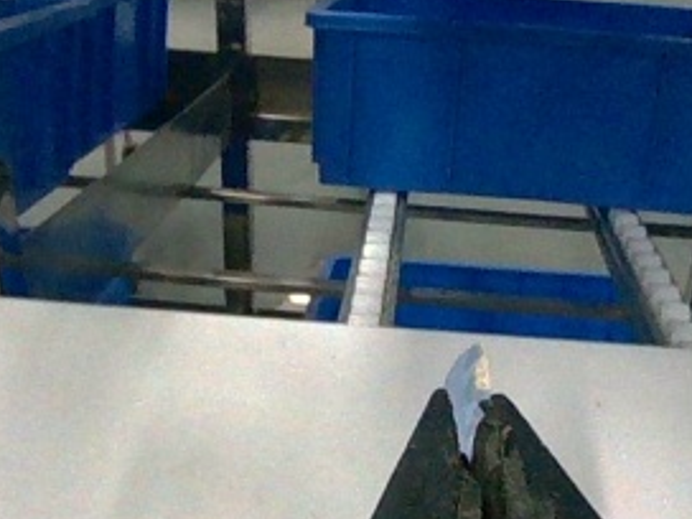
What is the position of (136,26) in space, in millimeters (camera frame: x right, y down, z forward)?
(-234, -261, 1118)

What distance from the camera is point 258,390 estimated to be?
54.5cm

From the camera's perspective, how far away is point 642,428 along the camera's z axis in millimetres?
523

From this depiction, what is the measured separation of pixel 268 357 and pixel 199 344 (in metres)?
0.04

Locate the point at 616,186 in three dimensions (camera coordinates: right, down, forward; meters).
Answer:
(0.264, -0.072, 0.980)

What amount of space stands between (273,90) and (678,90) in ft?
1.81

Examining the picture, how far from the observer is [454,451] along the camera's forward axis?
8.8 cm

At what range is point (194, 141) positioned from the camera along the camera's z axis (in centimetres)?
110.5

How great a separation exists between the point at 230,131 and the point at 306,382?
2.528 ft

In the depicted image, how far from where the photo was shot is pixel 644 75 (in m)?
0.93

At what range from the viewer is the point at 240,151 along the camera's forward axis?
1.29 meters

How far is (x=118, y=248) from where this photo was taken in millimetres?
862

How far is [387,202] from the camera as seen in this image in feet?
3.18

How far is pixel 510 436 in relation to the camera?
0.09 meters

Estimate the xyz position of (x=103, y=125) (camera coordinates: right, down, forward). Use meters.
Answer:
(-0.253, -0.141, 1.054)
